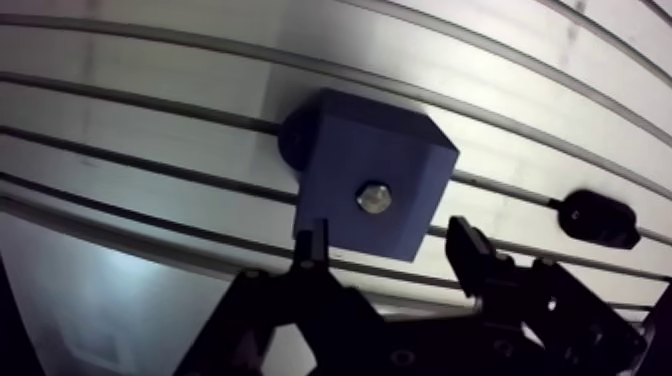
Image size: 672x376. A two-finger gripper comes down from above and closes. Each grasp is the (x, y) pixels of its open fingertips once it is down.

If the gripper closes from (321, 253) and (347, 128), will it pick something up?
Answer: No

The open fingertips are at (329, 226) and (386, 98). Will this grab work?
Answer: Yes

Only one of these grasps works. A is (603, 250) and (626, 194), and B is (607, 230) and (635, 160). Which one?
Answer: A

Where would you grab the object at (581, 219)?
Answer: [[585, 247], [611, 190]]

